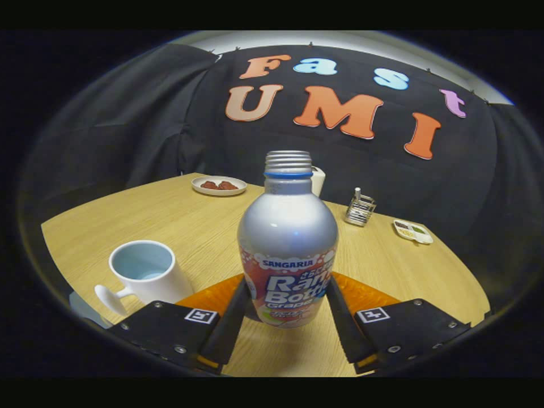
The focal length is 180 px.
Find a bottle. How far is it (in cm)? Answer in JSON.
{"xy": [287, 228], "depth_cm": 9.7}
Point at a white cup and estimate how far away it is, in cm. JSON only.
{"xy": [143, 262], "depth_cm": 17.7}
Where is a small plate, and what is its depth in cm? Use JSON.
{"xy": [201, 190], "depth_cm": 65.7}
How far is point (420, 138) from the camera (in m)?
0.672
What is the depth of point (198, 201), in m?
0.584
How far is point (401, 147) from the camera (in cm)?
73.0
